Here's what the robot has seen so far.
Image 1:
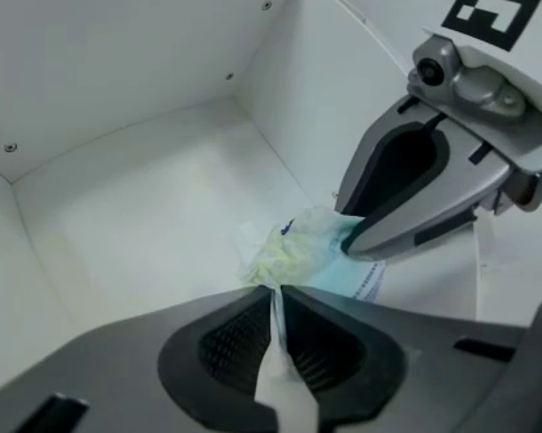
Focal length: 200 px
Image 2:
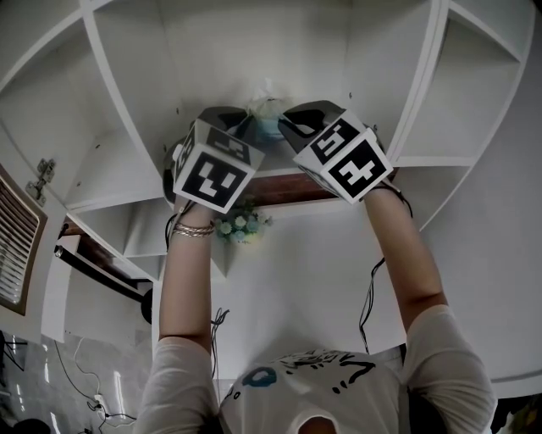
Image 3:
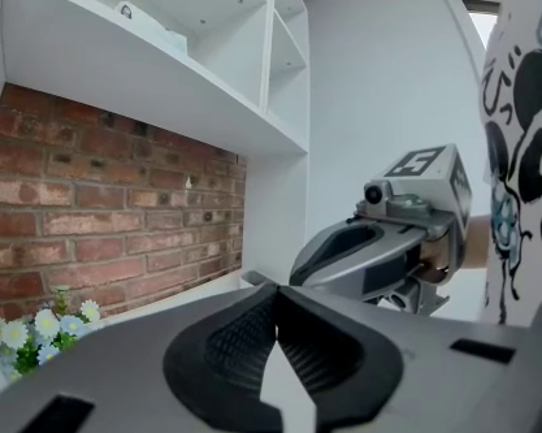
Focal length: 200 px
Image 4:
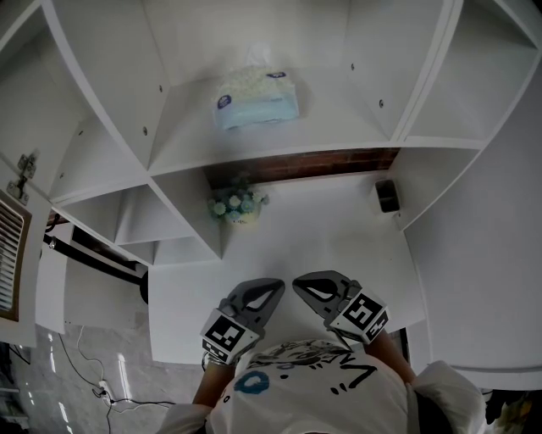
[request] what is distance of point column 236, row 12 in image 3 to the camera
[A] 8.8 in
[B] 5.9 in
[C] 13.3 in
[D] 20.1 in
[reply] C
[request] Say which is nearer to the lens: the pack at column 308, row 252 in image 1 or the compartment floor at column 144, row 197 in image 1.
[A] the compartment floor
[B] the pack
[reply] B
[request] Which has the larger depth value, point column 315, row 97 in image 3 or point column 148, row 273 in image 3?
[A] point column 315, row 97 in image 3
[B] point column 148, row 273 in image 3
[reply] A
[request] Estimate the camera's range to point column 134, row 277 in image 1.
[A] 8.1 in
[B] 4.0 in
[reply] A
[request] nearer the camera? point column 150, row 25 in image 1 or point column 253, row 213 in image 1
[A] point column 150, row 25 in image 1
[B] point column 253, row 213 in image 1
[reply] A
